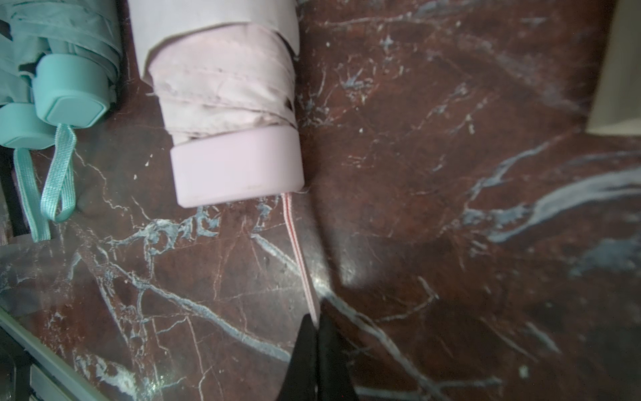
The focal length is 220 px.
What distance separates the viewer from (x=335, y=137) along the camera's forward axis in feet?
0.313

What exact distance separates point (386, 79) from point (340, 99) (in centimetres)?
1.9

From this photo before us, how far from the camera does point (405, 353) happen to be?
86 millimetres

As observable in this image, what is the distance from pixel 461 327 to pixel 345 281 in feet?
0.140

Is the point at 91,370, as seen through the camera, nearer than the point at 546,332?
No

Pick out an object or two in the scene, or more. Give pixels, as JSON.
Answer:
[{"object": "pink umbrella", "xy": [239, 174]}]

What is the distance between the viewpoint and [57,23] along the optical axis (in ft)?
0.430

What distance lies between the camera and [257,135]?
0.078m

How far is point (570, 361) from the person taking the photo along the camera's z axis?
0.067 metres

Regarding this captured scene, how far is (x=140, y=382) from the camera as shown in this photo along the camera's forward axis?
0.509 ft

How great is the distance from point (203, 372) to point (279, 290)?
74 mm

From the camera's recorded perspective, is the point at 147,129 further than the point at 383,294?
Yes

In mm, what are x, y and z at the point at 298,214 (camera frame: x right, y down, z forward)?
(-8, 7, 103)

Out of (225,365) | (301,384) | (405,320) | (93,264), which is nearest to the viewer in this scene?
(301,384)

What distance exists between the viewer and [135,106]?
0.152 m

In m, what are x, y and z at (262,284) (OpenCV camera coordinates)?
(-0.026, 0.040, 0.112)

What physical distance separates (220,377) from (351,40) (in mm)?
170

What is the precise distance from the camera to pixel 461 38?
77 mm
